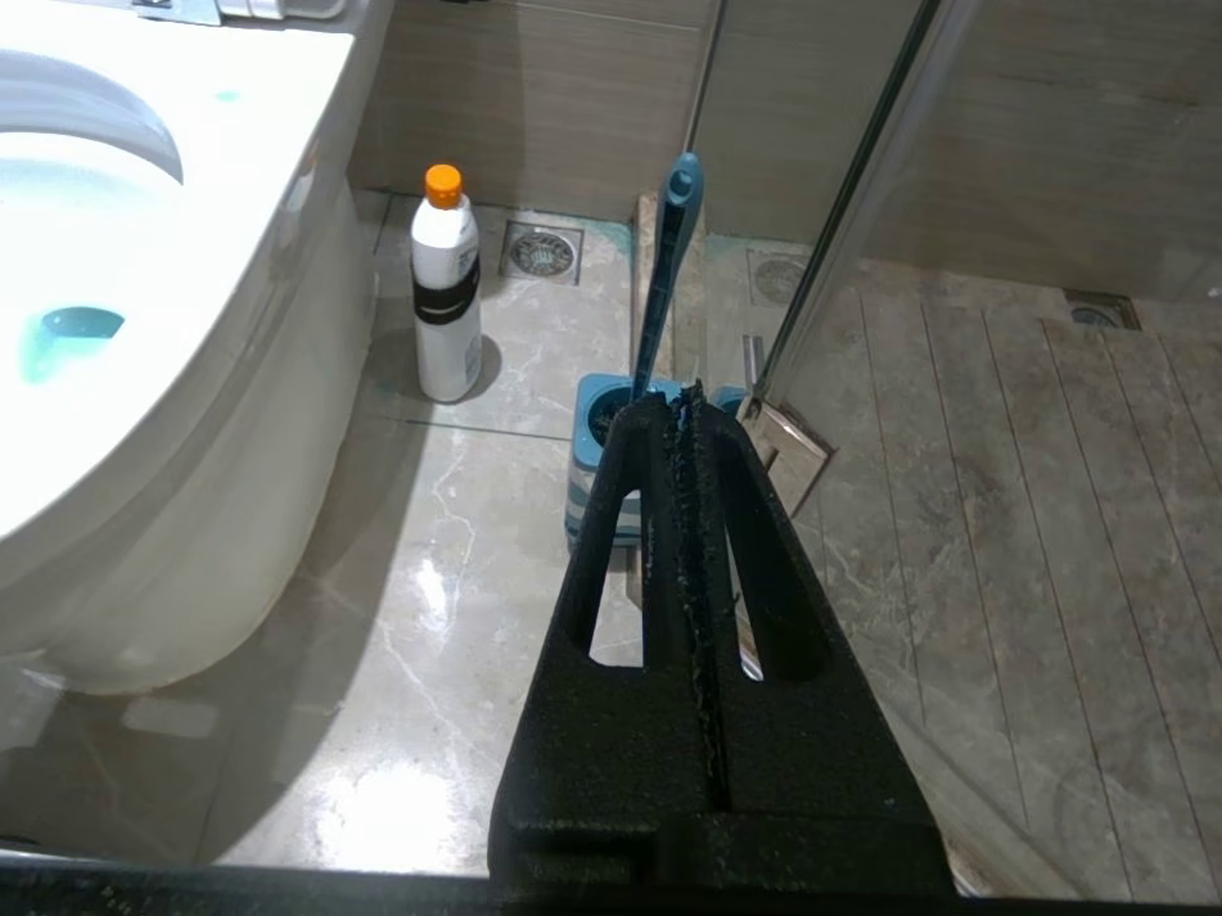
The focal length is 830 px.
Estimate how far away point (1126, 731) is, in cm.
66.5
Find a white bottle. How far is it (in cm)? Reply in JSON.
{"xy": [443, 220], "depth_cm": 66.3}
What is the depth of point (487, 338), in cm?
89.6
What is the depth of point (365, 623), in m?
0.71
